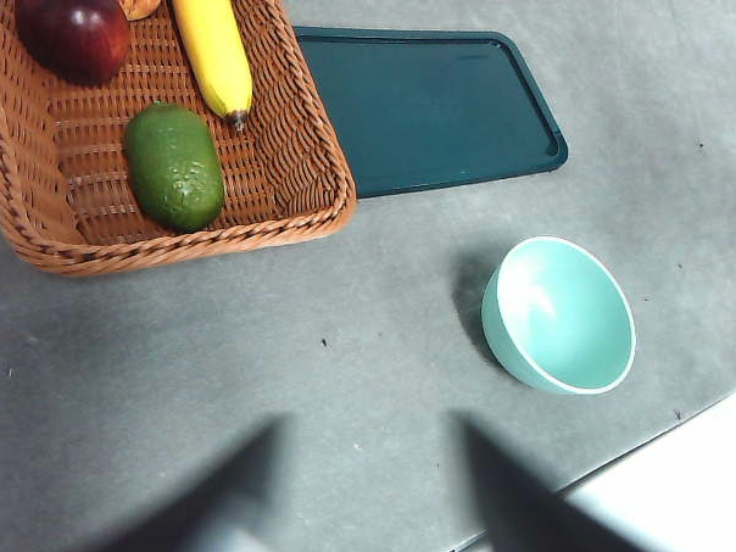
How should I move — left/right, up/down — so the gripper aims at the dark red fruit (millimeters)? left: 175 millimeters, up: 99 millimeters
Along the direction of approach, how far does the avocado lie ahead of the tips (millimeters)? about 216 millimeters
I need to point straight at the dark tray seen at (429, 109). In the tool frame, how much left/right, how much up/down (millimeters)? right: 52 millimeters, up: 52 millimeters
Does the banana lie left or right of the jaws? left
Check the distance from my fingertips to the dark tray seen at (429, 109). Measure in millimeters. about 431 millimeters
